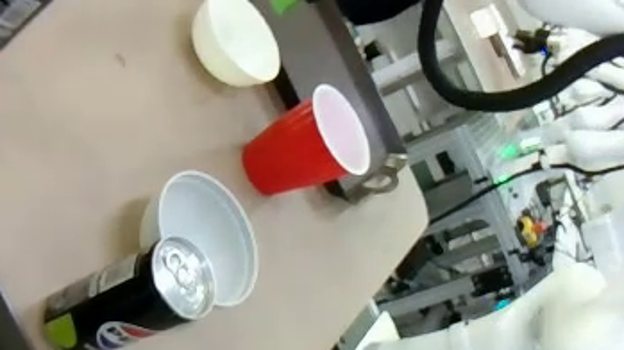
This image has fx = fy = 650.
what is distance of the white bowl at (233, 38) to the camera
approximately 64.6 cm

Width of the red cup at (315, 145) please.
approximately 8.0 cm

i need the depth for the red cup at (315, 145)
approximately 59.8 cm

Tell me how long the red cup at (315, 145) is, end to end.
approximately 12.7 cm

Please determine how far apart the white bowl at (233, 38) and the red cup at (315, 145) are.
approximately 15.5 cm

